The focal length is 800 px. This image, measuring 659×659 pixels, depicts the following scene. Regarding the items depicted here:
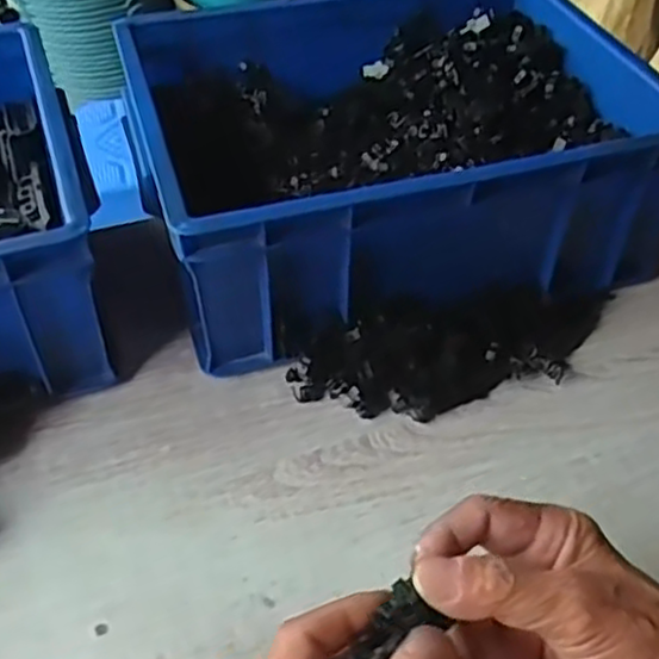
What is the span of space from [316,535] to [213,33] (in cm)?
38.2

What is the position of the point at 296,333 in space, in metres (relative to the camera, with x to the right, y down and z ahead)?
(-0.020, 0.002, 0.493)

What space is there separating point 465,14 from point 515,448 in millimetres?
349

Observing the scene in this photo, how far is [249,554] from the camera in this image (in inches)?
16.73

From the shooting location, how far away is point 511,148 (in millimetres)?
560

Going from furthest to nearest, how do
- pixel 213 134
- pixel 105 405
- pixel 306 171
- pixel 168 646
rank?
1. pixel 213 134
2. pixel 306 171
3. pixel 105 405
4. pixel 168 646

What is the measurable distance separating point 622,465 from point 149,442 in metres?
0.278

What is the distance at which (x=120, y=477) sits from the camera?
459 millimetres

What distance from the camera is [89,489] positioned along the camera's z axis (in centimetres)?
45.4

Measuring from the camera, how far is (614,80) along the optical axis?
0.560m

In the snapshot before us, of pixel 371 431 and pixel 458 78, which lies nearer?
pixel 371 431

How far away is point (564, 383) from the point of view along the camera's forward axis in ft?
1.666

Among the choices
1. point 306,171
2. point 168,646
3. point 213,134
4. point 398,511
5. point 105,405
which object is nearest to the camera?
point 168,646

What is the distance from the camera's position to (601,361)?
52.2 centimetres

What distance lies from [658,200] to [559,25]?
174 millimetres

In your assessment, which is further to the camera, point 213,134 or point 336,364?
point 213,134

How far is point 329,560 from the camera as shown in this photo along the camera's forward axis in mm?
423

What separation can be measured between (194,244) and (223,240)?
0.015 meters

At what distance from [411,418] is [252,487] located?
10.5 centimetres

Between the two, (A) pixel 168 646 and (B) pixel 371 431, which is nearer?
(A) pixel 168 646

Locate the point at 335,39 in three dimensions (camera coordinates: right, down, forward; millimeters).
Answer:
(5, -229, 635)

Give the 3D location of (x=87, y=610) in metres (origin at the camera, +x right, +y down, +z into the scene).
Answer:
(-0.122, 0.141, 0.403)

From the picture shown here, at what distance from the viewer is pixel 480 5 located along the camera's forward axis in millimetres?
622
